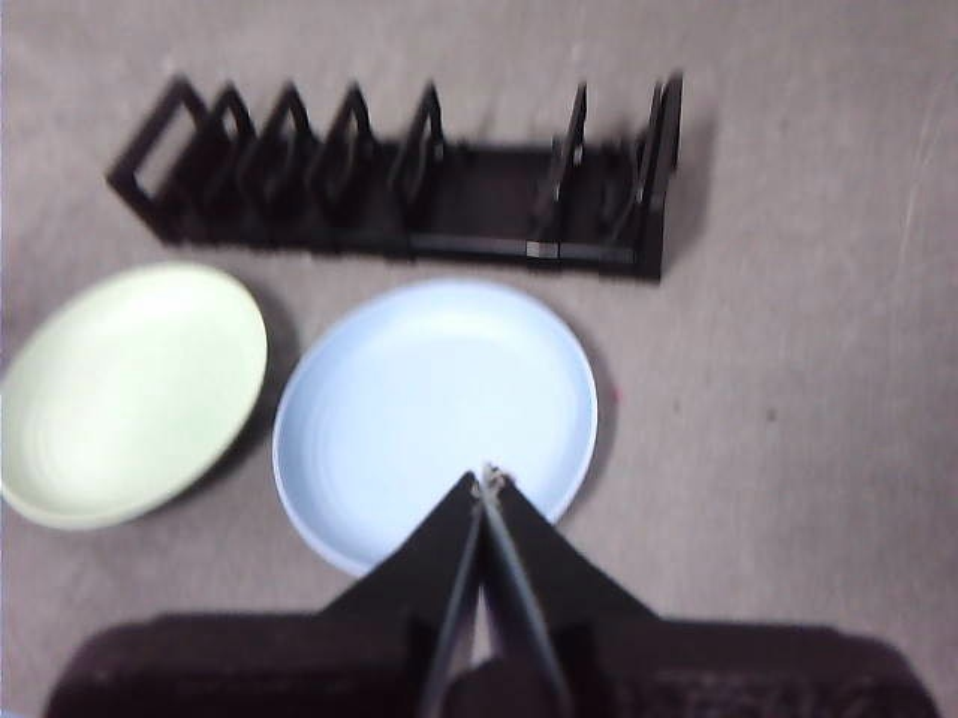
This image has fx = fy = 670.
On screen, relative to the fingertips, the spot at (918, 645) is lower.
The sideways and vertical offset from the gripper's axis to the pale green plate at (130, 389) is 10.1 in left and 4.9 in down.
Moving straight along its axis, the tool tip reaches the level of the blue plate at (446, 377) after 11.6 in.
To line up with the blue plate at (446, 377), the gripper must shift left.
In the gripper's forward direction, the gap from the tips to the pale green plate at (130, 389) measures 12.9 in.
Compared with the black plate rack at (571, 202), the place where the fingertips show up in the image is lower.
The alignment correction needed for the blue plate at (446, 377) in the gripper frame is 1.1 in left and 4.0 in down.
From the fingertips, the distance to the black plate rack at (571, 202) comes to 15.1 in.
